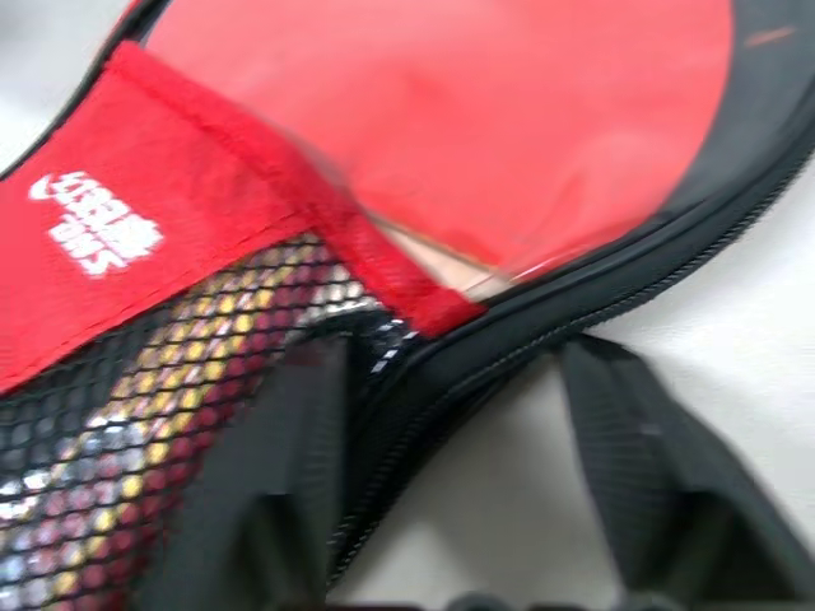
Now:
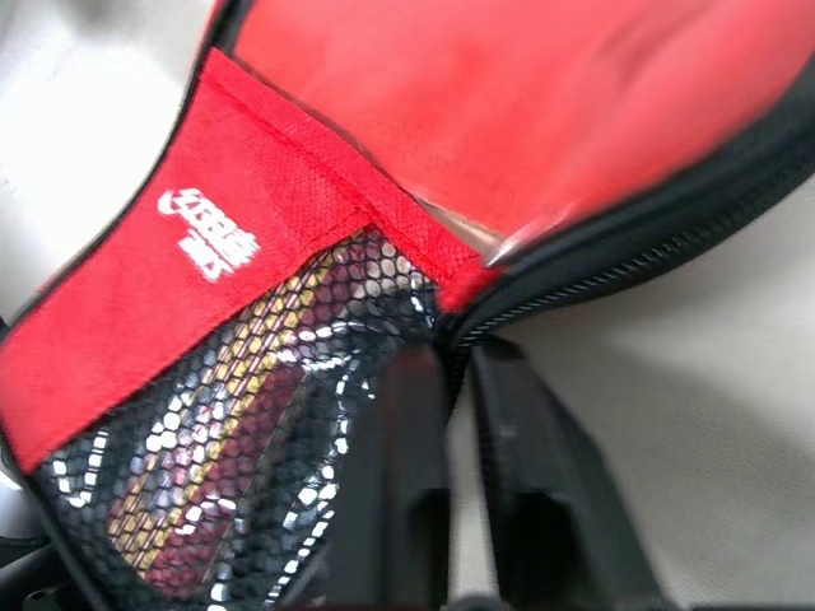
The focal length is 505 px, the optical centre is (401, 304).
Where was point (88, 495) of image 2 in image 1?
out of view
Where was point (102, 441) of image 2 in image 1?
out of view
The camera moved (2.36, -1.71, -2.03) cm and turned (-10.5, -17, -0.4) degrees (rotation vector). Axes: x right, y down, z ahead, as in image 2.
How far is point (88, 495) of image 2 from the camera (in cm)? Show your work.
In image 1: out of view, so can't triangulate
Estimated depth: about 12.4 cm
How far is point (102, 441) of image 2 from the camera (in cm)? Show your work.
In image 1: out of view, so can't triangulate
Estimated depth: about 12.6 cm
